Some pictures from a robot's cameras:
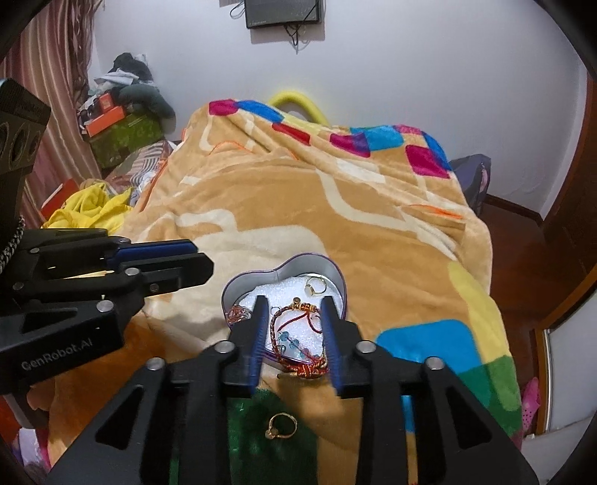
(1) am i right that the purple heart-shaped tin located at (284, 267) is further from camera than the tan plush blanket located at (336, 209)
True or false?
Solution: False
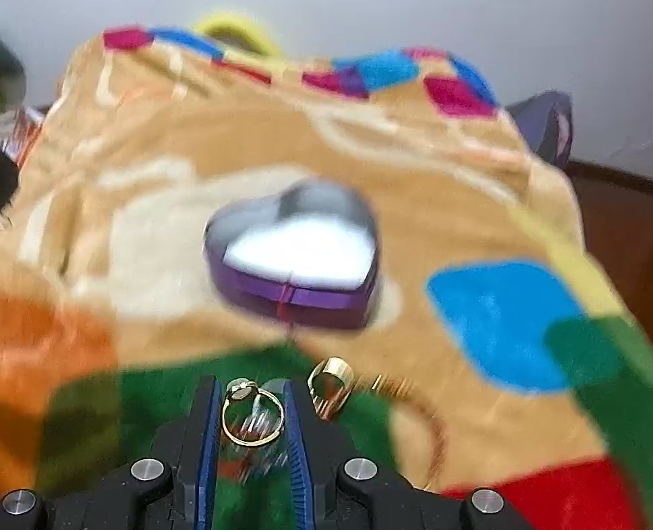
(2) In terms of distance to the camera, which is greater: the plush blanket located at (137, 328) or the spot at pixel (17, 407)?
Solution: It would be the plush blanket located at (137, 328).
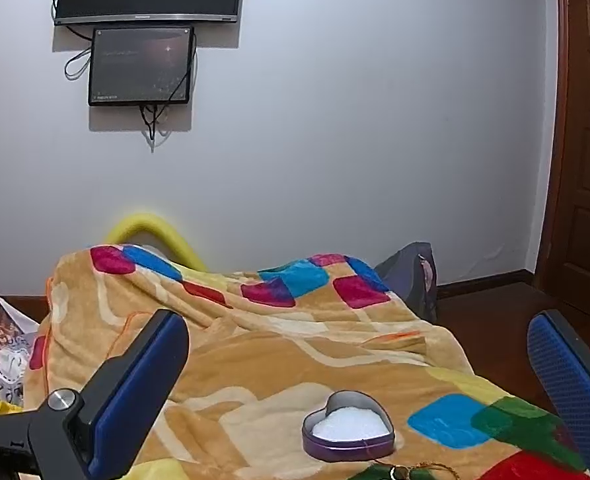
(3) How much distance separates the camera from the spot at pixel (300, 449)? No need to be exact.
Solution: Estimated at 0.42 m.
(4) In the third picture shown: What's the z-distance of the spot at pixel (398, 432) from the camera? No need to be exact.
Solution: It's 0.44 m away.
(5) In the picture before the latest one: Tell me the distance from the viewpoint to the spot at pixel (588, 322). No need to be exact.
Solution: It's roughly 0.23 m from the lens.
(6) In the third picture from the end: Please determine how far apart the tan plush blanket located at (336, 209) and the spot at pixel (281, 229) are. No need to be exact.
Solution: Looks like 0.07 m.
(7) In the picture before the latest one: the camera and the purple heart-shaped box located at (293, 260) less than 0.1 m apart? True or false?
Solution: False
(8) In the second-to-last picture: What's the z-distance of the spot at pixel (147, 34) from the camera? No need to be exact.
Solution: Approximately 0.60 m.
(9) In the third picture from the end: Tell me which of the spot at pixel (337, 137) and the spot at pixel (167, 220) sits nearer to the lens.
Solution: The spot at pixel (167, 220) is nearer the lens.
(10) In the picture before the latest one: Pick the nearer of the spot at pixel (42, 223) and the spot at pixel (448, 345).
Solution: It looks like the spot at pixel (448, 345) is nearer.
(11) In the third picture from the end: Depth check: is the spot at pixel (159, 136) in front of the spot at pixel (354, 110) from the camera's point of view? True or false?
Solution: False
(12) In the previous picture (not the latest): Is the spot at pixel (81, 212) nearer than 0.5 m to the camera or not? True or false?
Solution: True
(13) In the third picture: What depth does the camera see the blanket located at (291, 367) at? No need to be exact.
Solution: The depth is 0.55 m.
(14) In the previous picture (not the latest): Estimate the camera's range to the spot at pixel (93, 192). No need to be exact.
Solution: 0.30 m from the camera.
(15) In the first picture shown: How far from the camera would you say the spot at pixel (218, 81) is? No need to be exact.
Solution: Close to 1.14 m.
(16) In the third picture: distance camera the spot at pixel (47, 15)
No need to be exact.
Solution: Approximately 1.20 m.
